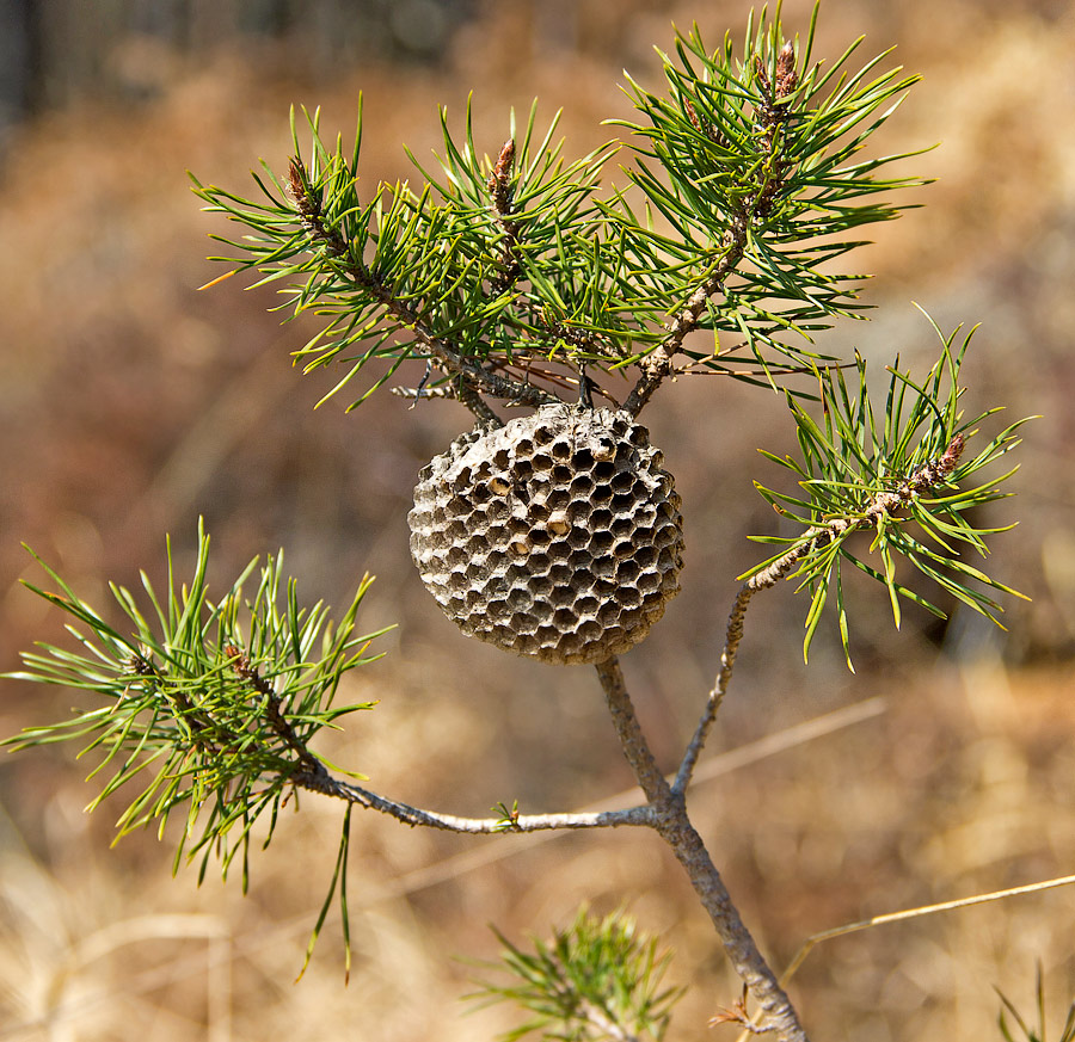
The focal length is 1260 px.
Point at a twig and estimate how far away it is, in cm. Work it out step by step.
Location: (735, 230)
Endpoints: (638, 413), (792, 48)
Apparent size = √((792 - 638)² + (413 - 48)²) = 396 px
True size ≈ 8.7 cm
Depth = focal length · true size / apparent size = 1260 · 8.7 / 396 = 27.7 cm
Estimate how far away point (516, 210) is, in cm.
30.3
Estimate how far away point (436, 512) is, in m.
0.284
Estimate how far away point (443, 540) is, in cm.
28.4
